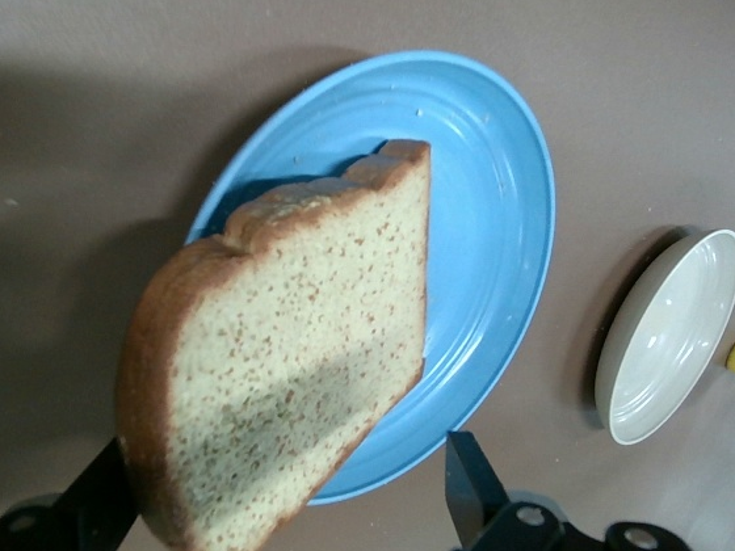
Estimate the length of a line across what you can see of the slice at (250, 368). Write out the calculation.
True size ≈ 12.9 cm
Edges: (134, 485), (428, 191)
Size in pixels = √((428 - 134)² + (485 - 191)²) = 416 px
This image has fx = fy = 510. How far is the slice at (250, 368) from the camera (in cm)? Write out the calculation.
Distance from the camera = focal length · true size / size in pixels = 510 · 12.9 / 416 = 15.8 cm
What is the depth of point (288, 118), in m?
0.16
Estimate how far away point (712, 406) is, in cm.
66.5
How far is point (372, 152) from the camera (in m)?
0.20
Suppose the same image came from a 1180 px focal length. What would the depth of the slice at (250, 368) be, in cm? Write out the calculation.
Distance from the camera = focal length · true size / size in pixels = 1180 · 12.9 / 416 = 36.6 cm
